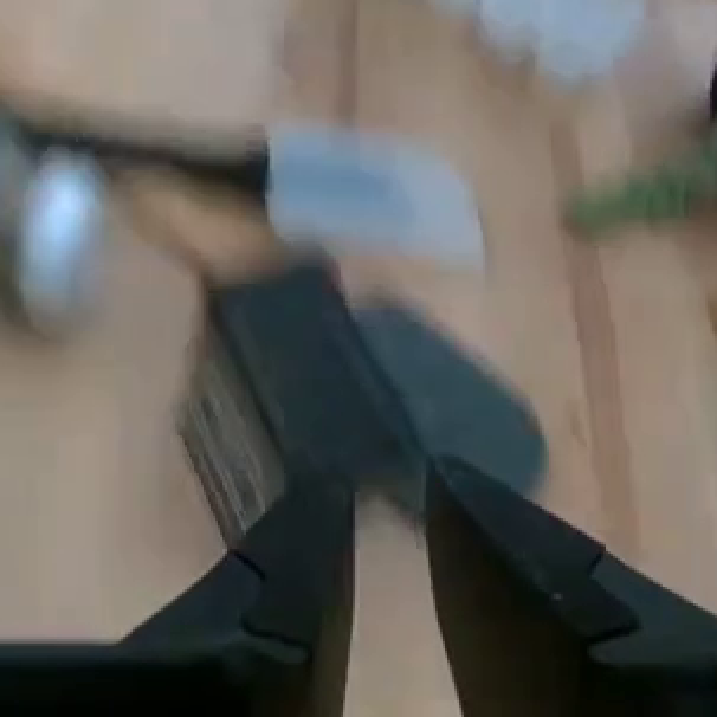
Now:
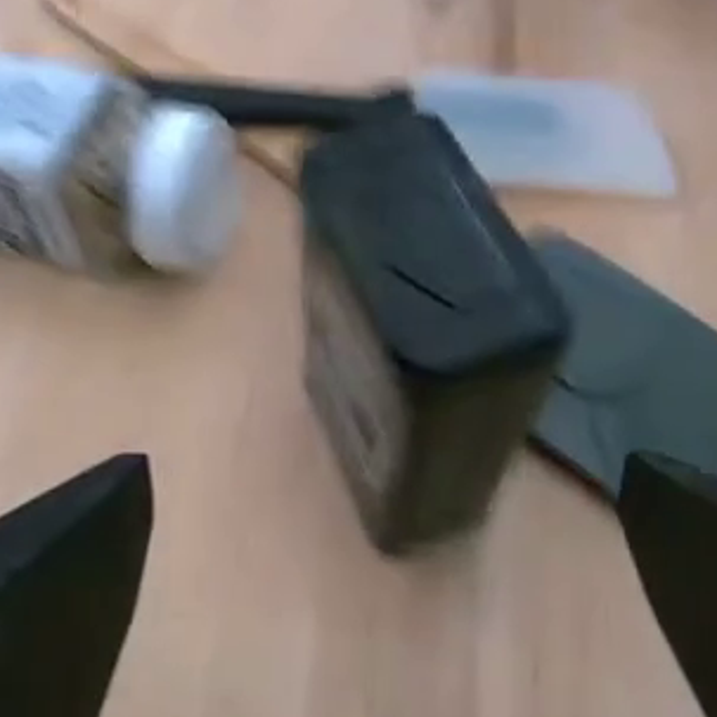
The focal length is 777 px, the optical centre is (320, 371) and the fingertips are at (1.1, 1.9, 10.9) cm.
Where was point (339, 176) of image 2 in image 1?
[248, 308]
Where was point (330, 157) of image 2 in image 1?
[241, 293]
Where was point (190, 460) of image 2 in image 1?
[72, 487]
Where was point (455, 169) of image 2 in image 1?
[340, 318]
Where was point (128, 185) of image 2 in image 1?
[21, 253]
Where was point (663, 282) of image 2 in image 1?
[471, 339]
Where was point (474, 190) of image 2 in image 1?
[357, 331]
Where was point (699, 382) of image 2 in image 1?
[494, 432]
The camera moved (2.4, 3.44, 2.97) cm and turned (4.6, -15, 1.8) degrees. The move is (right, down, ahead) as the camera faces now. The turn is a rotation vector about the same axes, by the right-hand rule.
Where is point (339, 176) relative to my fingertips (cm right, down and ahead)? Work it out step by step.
In image 1: (248, 308)
Lens distortion: small
Corrected for the turn = (248, 308) rotated by (-4.6, 15, -1.8) degrees = (452, 370)
Parallax in y = 370 - 176 = 194 px
Pixels from centre = 370 - 371 = -1 px
Depth = (focal length * move down - pixels from centre * move ahead) / parallax = (777 * 3.44 - (-1) * 2.97) / 194 = (2672.88 - (-2.97)) / 194 = 2675.85 / 194 = 13.8 cm
Right of the camera = (x - centre x) * depth / focal length = (339 - 320) * 13.8 / 777 = 0.3 cm
Down from the camera = (y - centre y) * depth / focal length = (176 - 371) * 13.8 / 777 = -3.5 cm
From the fingertips = (right, down, depth) - fingertips = (0.3, -3.5, 13.8) - (1.1, 1.9, 10.9) = (-0.8, -5.4, 2.9) cm
Between the fingers? no
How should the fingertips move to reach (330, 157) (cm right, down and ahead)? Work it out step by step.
In image 1: (241, 293)
Lens distortion: small
Corrected for the turn = (241, 293) rotated by (-4.6, 15, -1.8) degrees = (444, 355)
Parallax in y = 355 - 157 = 198 px
Pixels from centre = 355 - 371 = -16 px
Depth = (focal length * move down - pixels from centre * move ahead) / parallax = (777 * 3.44 - (-16) * 2.97) / 198 = (2672.88 - (-47.52)) / 198 = 2720.4 / 198 = 13.7 cm
Right of the camera = (x - centre x) * depth / focal length = (330 - 320) * 13.7 / 777 = 0.2 cm
Down from the camera = (y - centre y) * depth / focal length = (157 - 371) * 13.7 / 777 = -3.8 cm
From the fingertips = (right, down, depth) - fingertips = (0.2, -3.8, 13.7) - (1.1, 1.9, 10.9) = (-0.9, -5.7, 2.8) cm
Between the fingers? no
